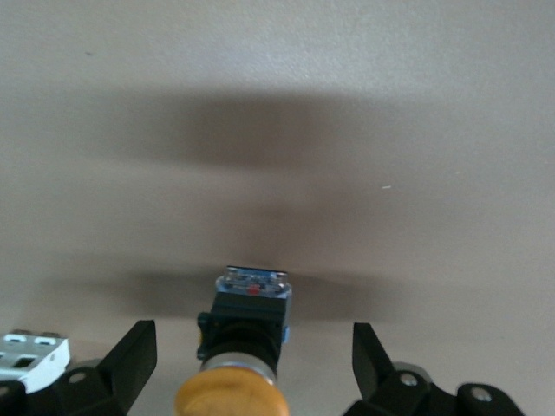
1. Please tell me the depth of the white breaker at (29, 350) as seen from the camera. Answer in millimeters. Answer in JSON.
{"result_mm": 181}
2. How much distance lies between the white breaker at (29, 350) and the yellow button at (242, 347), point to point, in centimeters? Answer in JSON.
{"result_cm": 13.9}
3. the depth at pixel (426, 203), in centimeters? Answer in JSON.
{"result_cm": 16.3}
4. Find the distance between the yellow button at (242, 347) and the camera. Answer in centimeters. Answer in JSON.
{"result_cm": 12.1}
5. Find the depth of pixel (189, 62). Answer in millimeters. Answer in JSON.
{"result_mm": 145}
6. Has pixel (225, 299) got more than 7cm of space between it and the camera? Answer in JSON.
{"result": true}
